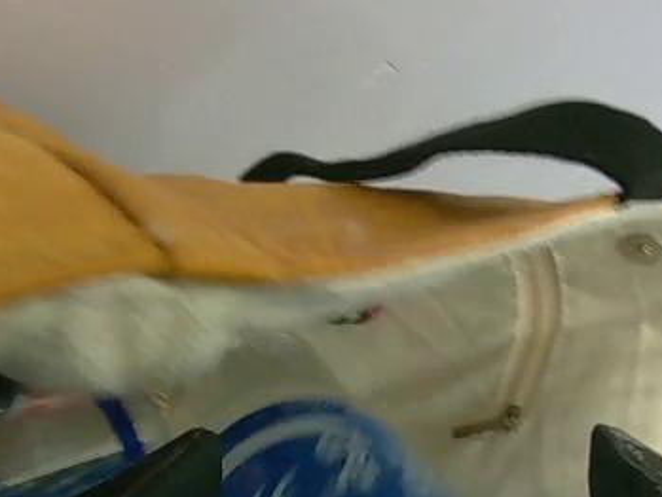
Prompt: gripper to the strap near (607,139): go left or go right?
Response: right

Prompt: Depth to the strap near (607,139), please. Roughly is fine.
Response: about 7 inches

